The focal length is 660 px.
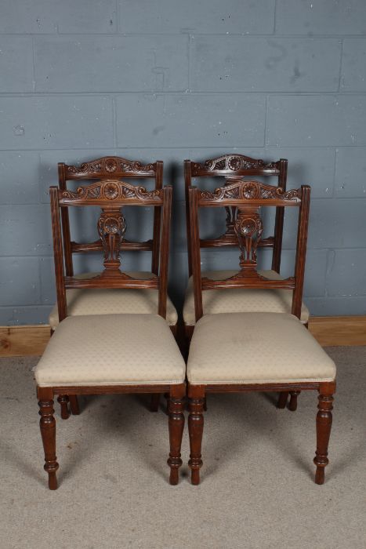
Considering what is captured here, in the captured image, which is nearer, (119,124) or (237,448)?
(237,448)

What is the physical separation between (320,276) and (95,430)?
1.36 metres

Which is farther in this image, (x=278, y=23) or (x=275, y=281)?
(x=278, y=23)

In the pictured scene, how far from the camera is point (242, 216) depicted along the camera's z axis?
2396 millimetres

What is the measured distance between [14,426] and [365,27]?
89.7 inches

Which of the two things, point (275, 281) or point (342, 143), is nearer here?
point (275, 281)

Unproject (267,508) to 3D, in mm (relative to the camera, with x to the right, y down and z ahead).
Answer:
(270, 747, 2109)

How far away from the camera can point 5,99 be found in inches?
114

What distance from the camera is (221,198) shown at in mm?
2367

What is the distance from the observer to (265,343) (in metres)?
2.18

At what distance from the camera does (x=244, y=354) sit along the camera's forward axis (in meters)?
2.13

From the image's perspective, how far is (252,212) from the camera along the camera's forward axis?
2.39m

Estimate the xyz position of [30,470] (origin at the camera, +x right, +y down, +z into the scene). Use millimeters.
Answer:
(-532, 684, 2311)

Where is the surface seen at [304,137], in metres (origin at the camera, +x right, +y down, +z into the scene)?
(0.56, -0.63, 3.05)

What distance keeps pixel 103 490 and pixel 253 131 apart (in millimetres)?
1702

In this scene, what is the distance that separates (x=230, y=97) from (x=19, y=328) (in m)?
1.47

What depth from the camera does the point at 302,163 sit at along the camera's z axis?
3.08 m

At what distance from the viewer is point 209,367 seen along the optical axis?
2.11m

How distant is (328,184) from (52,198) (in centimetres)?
140

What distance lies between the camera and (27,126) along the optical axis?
9.62ft

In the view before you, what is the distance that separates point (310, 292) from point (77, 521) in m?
1.70
